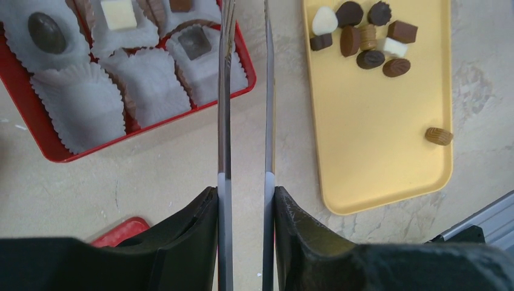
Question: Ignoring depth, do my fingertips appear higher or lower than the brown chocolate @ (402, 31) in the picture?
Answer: lower

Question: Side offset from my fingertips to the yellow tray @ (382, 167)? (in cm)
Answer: 18.5 cm right

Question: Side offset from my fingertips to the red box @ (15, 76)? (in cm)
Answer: 20.3 cm left

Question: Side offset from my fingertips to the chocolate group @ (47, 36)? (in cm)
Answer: 19.2 cm left

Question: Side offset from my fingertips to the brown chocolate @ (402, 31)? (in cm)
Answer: 19.3 cm right

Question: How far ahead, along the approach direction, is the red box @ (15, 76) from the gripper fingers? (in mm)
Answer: 114 mm

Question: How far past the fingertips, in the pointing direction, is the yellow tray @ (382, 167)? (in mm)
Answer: 152 mm

